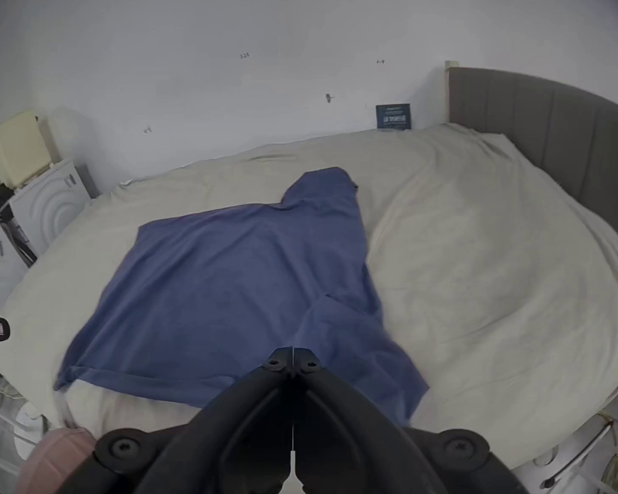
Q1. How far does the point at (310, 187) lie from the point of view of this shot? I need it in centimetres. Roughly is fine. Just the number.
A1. 53

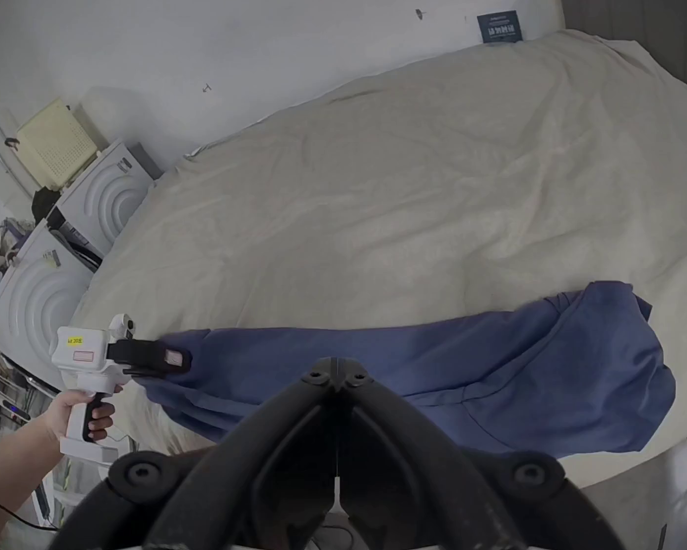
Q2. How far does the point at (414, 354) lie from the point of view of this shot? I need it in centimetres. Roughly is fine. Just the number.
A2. 27

